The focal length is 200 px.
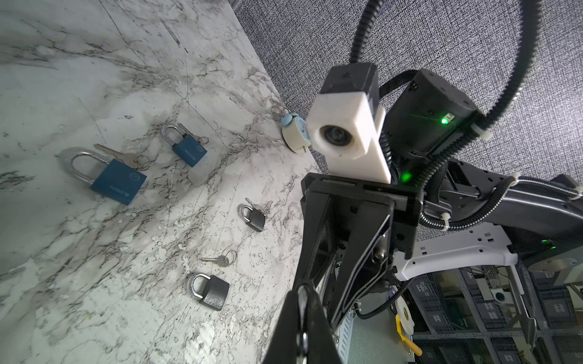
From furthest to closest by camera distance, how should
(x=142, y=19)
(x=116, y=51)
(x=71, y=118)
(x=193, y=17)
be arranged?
1. (x=193, y=17)
2. (x=142, y=19)
3. (x=116, y=51)
4. (x=71, y=118)

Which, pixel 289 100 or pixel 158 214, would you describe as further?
pixel 289 100

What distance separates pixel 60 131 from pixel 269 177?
0.299 meters

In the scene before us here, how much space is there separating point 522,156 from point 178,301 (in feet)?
2.726

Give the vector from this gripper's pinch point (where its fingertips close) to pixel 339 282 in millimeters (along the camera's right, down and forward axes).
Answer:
(25, 4, 31)

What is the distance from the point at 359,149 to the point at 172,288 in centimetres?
24.7

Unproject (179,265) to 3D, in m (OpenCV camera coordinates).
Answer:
(-0.145, 0.089, 0.245)

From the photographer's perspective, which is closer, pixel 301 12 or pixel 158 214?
pixel 158 214

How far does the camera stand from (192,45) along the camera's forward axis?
1.311ft

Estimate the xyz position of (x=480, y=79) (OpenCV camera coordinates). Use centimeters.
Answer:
(45.8, -25.6, 51.9)

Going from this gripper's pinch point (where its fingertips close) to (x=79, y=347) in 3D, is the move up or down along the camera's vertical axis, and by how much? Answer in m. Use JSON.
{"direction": "down", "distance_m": 0.070}

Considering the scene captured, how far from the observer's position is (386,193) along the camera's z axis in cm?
15.9

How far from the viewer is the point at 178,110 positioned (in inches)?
12.51

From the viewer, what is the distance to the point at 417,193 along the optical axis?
151mm

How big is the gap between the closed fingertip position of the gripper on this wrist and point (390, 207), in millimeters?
90

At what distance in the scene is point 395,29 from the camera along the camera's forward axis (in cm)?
53.6

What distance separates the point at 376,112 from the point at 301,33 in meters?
0.616

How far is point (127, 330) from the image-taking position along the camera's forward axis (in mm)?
189

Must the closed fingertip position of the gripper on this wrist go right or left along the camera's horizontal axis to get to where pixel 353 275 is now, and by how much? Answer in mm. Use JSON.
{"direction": "right", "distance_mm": 35}

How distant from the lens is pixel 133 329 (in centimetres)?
19.3

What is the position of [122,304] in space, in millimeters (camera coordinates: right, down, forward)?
(-169, 104, 193)

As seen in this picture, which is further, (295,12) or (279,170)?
(295,12)

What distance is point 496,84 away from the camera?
20.17 inches

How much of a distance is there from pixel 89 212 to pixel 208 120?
0.710ft

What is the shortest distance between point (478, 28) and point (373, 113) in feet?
1.996

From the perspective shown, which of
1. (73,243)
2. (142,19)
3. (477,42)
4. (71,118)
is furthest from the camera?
(477,42)

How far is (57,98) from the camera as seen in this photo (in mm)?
209
